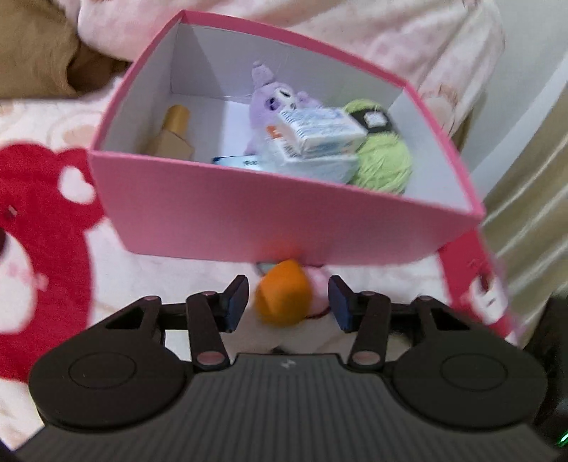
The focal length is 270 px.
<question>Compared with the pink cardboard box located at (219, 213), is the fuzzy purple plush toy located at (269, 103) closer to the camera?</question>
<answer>no</answer>
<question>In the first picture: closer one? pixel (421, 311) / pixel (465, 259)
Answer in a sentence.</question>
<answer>Between pixel (421, 311) and pixel (465, 259), the one more in the foreground is pixel (421, 311).</answer>
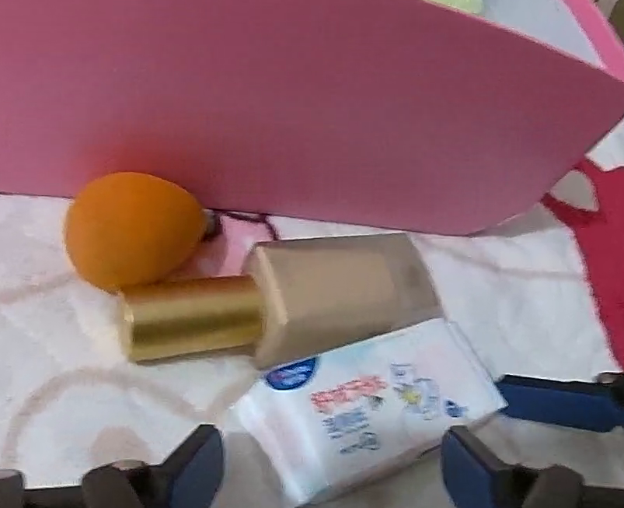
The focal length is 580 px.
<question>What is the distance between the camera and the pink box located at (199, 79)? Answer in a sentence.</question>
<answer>From where the picture was taken, the pink box located at (199, 79) is about 163 millimetres away.</answer>
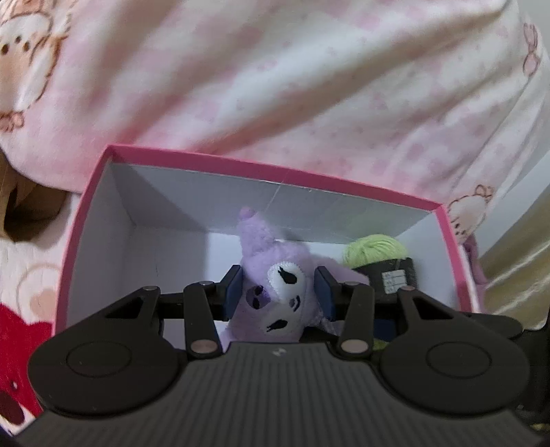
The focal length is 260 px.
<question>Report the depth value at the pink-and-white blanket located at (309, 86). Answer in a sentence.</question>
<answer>The pink-and-white blanket located at (309, 86) is at a depth of 155 millimetres.</answer>
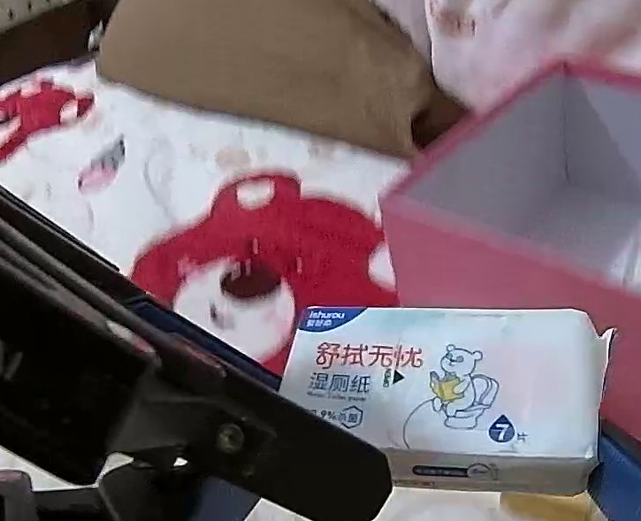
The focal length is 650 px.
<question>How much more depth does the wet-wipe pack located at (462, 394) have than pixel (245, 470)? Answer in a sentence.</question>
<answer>The distance from the camera to the wet-wipe pack located at (462, 394) exceeds that to pixel (245, 470) by 36 millimetres.</answer>
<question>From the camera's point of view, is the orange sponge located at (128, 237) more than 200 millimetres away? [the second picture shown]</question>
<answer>no</answer>
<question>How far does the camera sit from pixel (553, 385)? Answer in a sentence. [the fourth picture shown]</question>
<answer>The z-distance from the camera to pixel (553, 385) is 130 millimetres.</answer>
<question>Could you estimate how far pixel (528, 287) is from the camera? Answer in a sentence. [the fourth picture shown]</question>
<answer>The estimated depth of pixel (528, 287) from the camera is 292 millimetres.</answer>
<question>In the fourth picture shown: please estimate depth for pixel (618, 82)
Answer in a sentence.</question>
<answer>The distance from the camera to pixel (618, 82) is 405 millimetres.</answer>
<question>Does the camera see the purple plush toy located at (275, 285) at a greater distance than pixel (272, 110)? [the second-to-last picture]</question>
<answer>no</answer>
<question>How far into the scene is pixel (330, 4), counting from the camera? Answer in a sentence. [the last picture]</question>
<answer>Pixel (330, 4) sits 593 millimetres from the camera.</answer>
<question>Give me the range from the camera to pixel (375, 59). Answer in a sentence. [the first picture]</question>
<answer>Looking through the camera, pixel (375, 59) is about 281 millimetres away.</answer>
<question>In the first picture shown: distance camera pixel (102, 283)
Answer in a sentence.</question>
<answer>Measured from the camera, pixel (102, 283) is 146 millimetres away.</answer>
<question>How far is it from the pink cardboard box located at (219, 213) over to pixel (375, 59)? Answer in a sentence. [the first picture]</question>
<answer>A string stretched from the pink cardboard box located at (219, 213) to pixel (375, 59) would measure 290 millimetres.</answer>
